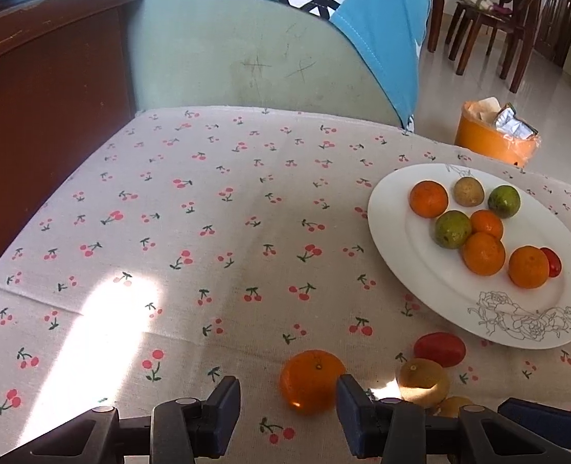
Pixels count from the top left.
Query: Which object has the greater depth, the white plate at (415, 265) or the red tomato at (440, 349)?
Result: white plate
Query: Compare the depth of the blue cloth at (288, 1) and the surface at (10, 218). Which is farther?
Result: blue cloth at (288, 1)
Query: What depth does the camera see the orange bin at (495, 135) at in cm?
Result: 70.4
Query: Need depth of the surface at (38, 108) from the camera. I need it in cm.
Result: 26.6
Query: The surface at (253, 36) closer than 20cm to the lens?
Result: No.
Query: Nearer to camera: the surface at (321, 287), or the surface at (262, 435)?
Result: surface at (262, 435)
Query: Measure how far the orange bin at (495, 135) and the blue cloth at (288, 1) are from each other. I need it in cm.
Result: 57.0
